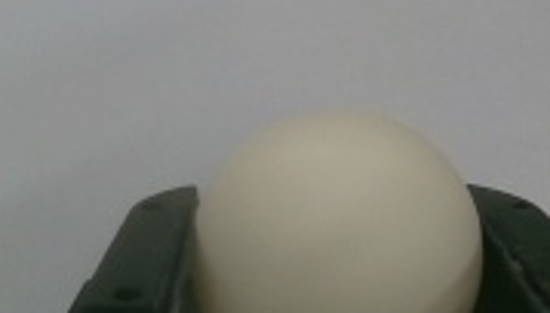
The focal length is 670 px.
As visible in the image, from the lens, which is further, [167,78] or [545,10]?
[545,10]

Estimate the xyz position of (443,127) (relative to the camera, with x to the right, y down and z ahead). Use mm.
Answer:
(58, -10, 231)

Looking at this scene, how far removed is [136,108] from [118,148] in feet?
0.055

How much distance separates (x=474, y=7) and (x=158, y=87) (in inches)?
5.24

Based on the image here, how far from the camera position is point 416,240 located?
71mm

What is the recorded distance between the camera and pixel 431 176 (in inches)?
3.04

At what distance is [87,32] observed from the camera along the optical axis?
22.7 centimetres

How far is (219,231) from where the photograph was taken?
0.253 feet

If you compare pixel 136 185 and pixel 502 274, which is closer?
pixel 502 274

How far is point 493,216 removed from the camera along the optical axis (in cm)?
8.1

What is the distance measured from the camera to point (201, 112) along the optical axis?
21.6cm

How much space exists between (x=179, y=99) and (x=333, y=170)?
0.493ft

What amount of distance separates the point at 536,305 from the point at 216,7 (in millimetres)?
197

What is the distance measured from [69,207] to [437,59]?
0.142 meters

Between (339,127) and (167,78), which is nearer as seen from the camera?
(339,127)

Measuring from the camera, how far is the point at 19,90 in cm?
20.8

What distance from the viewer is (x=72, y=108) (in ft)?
0.682

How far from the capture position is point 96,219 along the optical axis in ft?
0.616

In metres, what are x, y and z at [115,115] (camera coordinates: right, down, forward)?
(-0.050, -0.013, 0.209)

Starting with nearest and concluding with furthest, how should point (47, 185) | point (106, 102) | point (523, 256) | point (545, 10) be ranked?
point (523, 256)
point (47, 185)
point (106, 102)
point (545, 10)

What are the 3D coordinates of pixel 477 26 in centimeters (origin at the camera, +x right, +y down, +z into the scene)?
(7.9, -5.0, 26.4)

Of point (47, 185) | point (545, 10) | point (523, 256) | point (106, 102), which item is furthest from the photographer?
point (545, 10)

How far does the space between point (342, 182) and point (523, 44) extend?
0.707 feet
